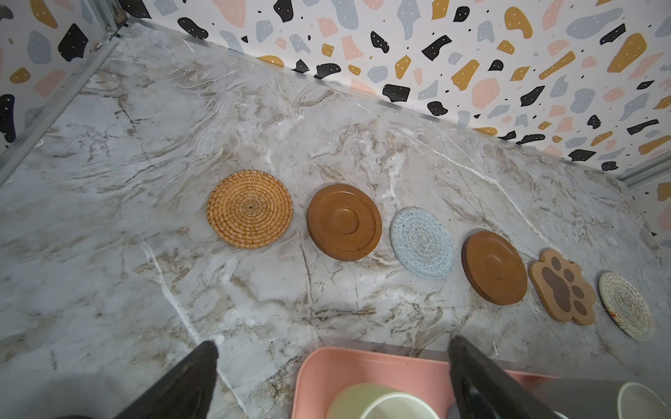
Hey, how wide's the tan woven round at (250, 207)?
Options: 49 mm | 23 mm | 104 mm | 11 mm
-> 104 mm
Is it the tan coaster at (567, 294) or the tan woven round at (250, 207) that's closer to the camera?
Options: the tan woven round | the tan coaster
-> the tan woven round
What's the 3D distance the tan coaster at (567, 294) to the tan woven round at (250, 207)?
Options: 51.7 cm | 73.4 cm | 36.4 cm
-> 51.7 cm
